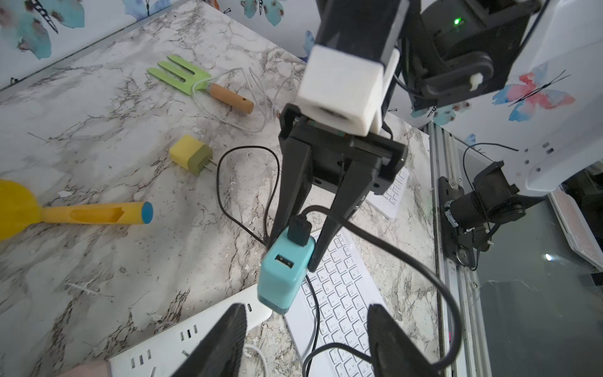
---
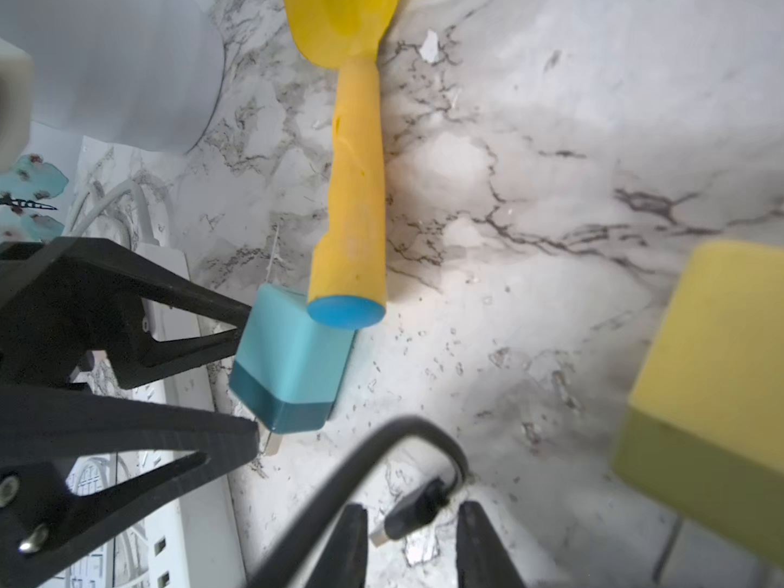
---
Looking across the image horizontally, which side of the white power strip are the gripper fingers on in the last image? right
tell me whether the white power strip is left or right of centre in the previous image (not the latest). left
